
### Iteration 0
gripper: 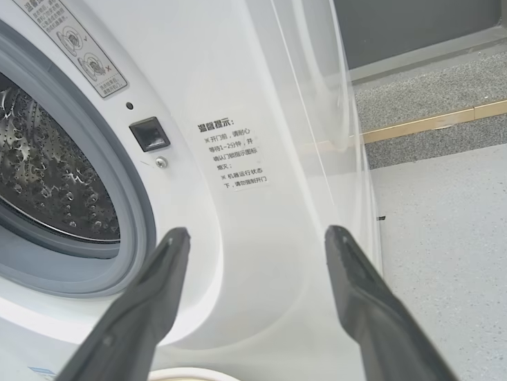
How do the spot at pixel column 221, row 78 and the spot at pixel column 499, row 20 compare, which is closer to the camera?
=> spot at pixel column 221, row 78
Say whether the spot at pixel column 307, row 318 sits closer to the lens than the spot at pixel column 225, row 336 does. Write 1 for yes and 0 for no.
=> 1
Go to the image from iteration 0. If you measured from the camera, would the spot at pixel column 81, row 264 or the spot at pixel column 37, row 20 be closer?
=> spot at pixel column 37, row 20

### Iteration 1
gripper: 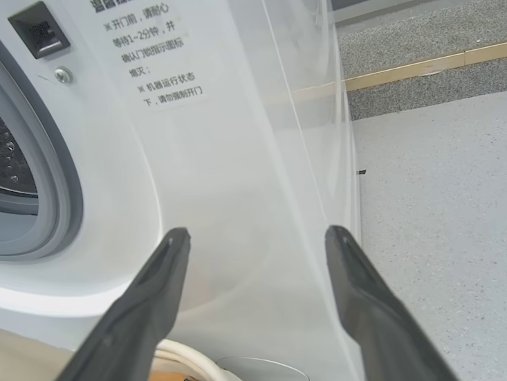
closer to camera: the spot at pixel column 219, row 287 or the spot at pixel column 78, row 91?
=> spot at pixel column 78, row 91
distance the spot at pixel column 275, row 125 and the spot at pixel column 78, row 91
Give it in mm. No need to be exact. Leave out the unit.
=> 119
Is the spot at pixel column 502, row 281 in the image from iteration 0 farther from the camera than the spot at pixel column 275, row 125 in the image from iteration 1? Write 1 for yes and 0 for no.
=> 1

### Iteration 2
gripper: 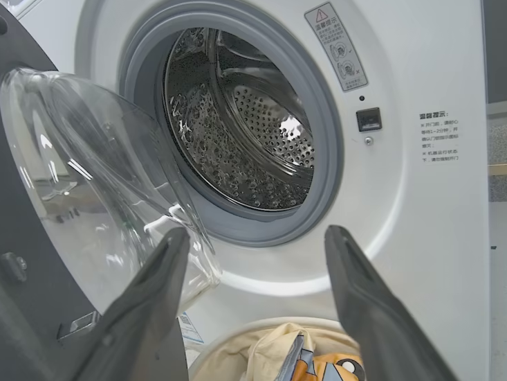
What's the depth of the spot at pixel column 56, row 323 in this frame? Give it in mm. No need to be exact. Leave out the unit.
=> 182

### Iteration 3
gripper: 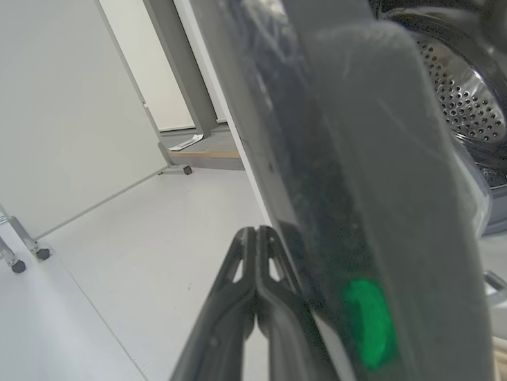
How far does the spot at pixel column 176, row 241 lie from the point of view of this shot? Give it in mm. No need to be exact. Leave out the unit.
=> 1542
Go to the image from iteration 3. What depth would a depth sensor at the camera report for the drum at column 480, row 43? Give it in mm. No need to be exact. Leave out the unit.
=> 648
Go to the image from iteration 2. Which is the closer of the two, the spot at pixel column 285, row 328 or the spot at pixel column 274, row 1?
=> spot at pixel column 274, row 1
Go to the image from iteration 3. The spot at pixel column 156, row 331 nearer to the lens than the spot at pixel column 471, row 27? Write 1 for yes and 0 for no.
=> 0
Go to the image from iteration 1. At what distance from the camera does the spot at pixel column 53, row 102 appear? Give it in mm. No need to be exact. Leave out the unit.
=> 213
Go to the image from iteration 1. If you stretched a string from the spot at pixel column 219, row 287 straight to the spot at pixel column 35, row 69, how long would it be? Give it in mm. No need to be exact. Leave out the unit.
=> 198
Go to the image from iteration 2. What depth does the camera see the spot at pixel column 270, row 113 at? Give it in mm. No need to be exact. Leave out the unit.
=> 901
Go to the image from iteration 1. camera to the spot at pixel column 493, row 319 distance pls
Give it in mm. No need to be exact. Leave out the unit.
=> 471
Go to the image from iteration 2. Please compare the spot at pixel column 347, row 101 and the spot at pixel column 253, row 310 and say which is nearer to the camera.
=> spot at pixel column 347, row 101
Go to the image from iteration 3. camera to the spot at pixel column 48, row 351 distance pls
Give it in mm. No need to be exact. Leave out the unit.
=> 1078
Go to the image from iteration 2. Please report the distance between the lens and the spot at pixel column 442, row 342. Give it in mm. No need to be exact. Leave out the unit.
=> 432
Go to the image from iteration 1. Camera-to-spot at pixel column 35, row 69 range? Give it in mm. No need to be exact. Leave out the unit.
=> 199
